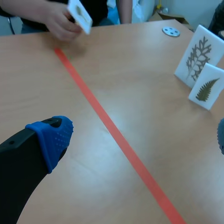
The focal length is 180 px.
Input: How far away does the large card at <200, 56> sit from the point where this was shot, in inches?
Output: about 18.3 inches
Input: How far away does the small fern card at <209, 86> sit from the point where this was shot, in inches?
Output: about 17.4 inches
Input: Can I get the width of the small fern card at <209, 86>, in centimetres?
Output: about 6.2 centimetres
